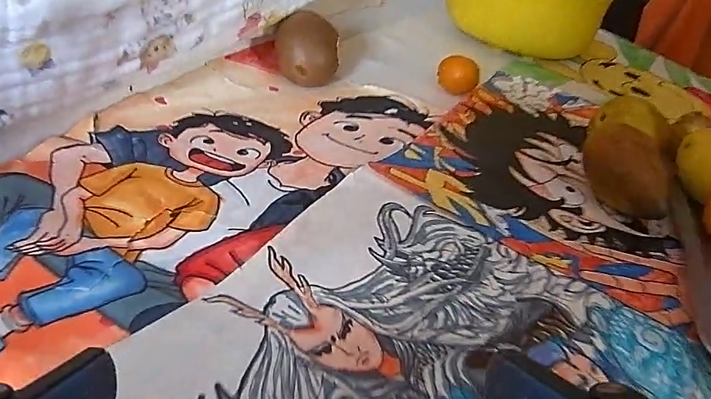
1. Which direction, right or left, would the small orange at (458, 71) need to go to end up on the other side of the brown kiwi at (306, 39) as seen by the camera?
left
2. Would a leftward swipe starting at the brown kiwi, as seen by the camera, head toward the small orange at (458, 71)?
no
